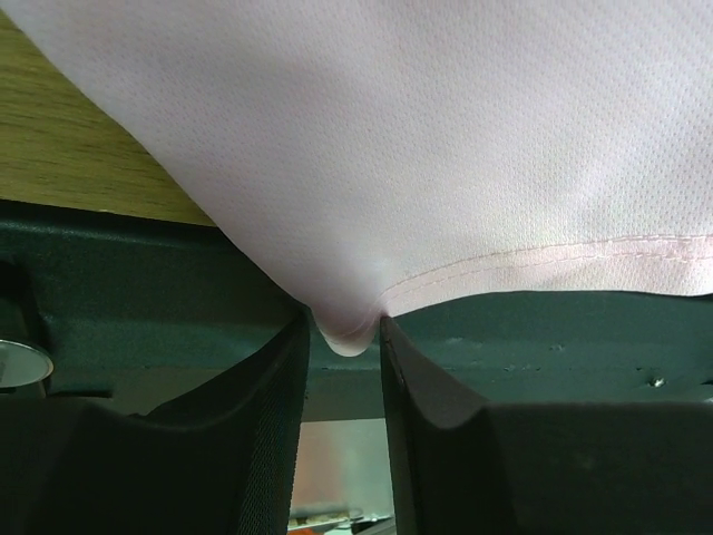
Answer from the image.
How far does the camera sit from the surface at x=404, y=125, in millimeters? 89 mm
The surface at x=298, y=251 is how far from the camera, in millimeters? 111 mm
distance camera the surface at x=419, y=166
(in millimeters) 98 mm
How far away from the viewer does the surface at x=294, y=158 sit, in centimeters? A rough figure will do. 9 cm
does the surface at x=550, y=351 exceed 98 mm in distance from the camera Yep
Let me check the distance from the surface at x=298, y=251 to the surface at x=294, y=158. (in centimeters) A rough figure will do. 3 cm
